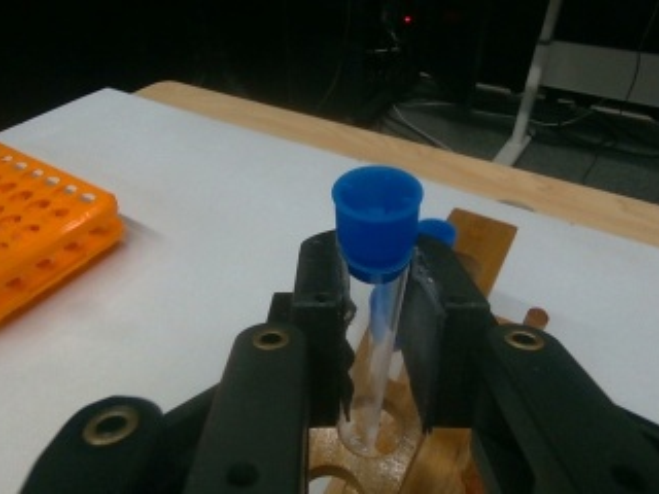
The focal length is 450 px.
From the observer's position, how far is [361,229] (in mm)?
65

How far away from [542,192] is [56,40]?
126.2 centimetres

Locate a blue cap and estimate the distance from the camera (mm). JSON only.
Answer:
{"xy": [377, 221], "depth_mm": 64}

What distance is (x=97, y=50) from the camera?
50.16 inches

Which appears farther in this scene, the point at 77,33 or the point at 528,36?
the point at 528,36

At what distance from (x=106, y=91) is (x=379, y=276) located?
2.131 feet

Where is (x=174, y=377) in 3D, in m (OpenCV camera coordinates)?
(-0.093, 0.078, 0.266)

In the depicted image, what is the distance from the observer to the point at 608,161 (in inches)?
63.22

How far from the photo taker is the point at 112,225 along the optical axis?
1.119 feet

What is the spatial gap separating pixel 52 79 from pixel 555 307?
132.2 centimetres

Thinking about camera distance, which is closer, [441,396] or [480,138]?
[441,396]

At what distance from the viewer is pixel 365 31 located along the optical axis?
150.6cm

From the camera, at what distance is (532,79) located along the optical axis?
4.930 ft

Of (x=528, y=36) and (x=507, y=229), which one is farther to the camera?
(x=528, y=36)

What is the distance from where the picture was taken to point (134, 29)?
53.96 inches

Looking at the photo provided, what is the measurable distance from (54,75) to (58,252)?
3.628 feet

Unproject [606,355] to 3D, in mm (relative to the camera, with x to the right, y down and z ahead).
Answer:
(169, 66, 272)

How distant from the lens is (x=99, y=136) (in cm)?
50.4
